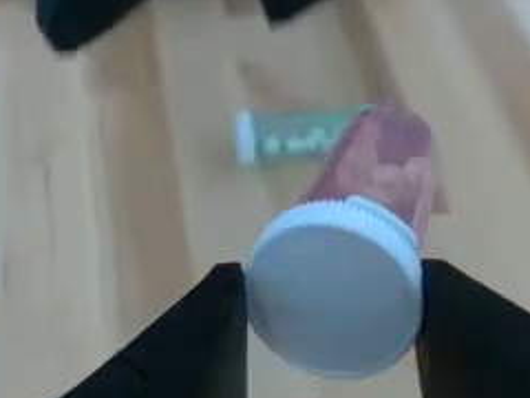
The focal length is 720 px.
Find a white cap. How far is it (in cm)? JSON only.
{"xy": [334, 262], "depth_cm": 9.7}
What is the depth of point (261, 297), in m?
0.10
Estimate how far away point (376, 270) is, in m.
0.10
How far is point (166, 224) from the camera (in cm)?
35.2
